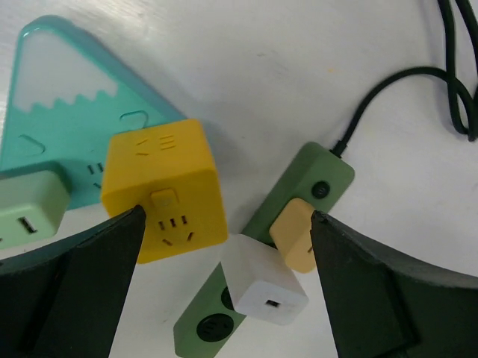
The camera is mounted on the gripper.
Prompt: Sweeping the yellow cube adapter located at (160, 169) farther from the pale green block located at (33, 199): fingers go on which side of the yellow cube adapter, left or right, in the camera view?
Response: Left.

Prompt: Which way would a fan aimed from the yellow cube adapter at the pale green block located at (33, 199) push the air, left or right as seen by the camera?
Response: Left.

